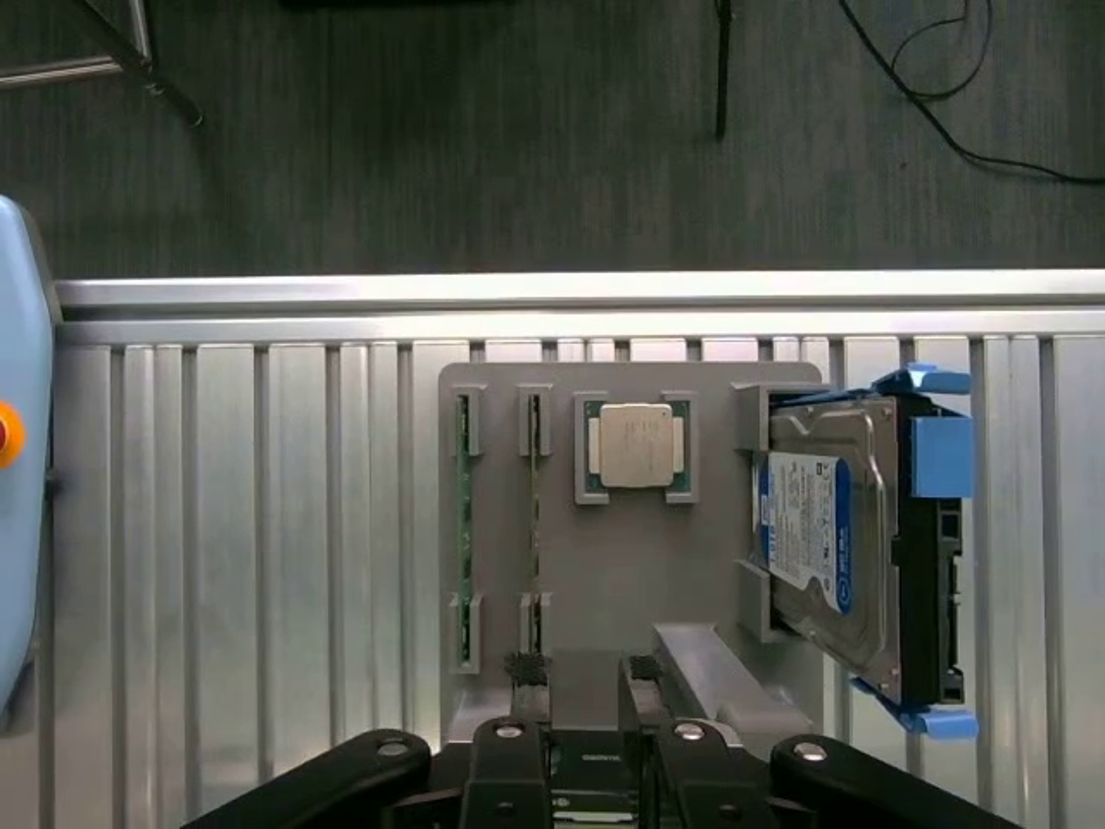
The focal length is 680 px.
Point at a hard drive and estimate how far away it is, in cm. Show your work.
Position in the image: (857, 551)
Opposite edges: (856, 400), (861, 681)
Apparent size = √((861 - 856)² + (681 - 400)²) = 281 px
True size ≈ 10.1 cm
Distance from the camera = focal length × true size / apparent size = 680 × 10.1 / 281 = 24.4 cm
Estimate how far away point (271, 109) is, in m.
1.220
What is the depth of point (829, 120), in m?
1.252
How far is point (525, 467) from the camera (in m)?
0.365
